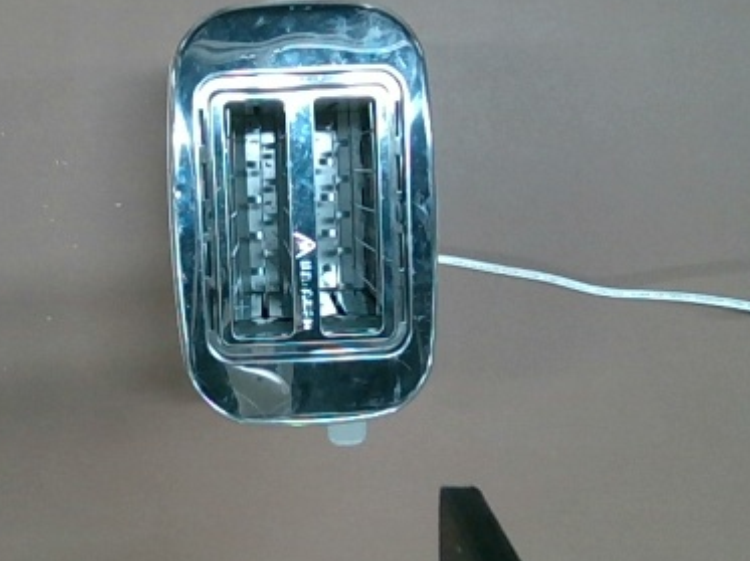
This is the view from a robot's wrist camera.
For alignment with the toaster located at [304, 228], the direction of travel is right.
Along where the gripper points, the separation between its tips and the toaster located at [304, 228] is 29.9 centimeters.
